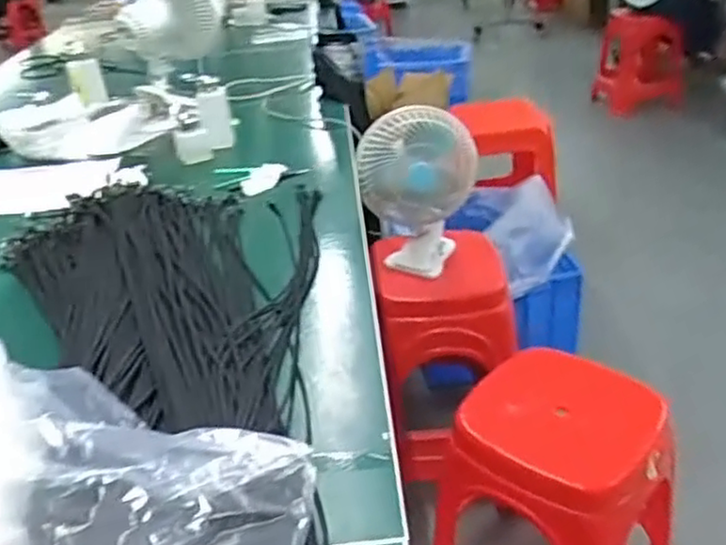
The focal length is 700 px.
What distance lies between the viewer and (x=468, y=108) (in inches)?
83.59

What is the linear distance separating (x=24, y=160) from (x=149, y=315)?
29.00 inches

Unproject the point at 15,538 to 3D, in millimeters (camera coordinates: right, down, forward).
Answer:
(-233, 179, 469)

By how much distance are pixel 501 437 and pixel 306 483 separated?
62.6 centimetres

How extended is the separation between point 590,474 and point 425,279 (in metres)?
0.475

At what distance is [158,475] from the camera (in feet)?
1.568

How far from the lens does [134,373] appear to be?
0.674 m

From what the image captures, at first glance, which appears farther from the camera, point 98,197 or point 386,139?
point 386,139

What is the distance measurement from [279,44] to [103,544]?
2.065 m

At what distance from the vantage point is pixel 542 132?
79.05 inches

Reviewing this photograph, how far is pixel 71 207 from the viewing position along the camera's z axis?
1044mm

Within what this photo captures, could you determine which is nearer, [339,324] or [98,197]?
[98,197]

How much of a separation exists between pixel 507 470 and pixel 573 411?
137 mm

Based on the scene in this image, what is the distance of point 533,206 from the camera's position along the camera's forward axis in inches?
68.03

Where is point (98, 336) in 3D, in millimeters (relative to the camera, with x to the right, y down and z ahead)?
(-273, 66, 721)

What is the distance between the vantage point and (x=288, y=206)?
1.038 m

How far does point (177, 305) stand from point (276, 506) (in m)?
0.316

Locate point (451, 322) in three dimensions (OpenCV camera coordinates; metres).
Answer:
(0.172, 0.097, 1.354)

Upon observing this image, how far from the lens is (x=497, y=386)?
1073 mm

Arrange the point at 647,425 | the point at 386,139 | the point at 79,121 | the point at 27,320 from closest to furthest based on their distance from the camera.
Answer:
the point at 27,320, the point at 647,425, the point at 386,139, the point at 79,121

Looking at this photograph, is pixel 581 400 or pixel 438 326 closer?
pixel 581 400

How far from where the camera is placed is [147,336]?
716 mm

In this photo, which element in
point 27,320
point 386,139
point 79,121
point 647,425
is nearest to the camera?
point 27,320
